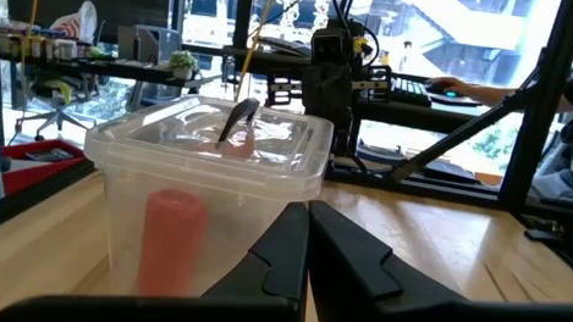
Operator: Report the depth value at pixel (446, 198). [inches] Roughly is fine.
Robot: 32
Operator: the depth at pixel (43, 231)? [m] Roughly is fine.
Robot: 0.45
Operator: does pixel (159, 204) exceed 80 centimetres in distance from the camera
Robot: No
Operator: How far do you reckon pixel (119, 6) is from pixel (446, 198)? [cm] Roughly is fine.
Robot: 330
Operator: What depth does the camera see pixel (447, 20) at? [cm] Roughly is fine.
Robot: 275
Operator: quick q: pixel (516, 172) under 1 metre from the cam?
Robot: Yes
